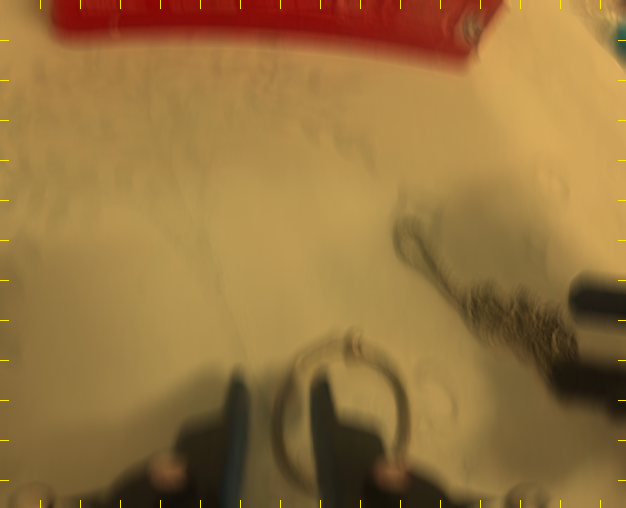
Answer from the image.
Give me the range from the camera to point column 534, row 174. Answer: ~22.3 centimetres
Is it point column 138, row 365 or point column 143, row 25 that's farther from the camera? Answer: Point column 143, row 25
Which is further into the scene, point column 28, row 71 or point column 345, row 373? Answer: Point column 28, row 71
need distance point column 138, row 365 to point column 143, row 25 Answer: ~16.2 centimetres
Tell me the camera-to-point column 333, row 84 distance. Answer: ~20.8 centimetres
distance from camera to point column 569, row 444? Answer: ~15.2 centimetres
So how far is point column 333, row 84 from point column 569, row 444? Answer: ~19.5 centimetres
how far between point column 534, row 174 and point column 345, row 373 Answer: ~16.2 centimetres
